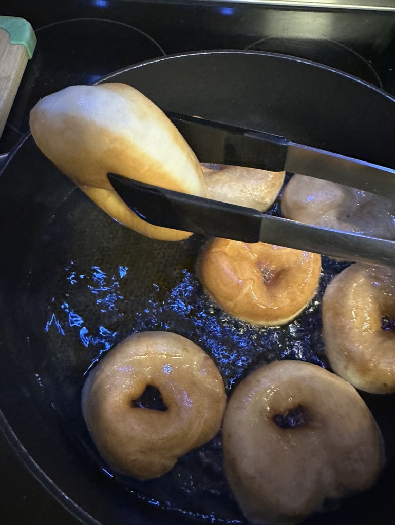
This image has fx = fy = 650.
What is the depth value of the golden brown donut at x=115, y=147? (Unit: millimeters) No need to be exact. Approx. 314 millimeters.
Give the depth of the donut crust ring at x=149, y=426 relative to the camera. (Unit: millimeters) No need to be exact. Approx. 348 millimeters.
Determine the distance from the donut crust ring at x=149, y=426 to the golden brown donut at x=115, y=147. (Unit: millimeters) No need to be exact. Approx. 149 millimeters.
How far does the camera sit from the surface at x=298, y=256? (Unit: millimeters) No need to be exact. Approx. 386 millimeters.
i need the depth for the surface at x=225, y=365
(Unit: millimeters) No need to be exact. Approx. 380 millimeters.
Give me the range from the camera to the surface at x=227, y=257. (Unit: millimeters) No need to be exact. Approx. 383 millimeters.
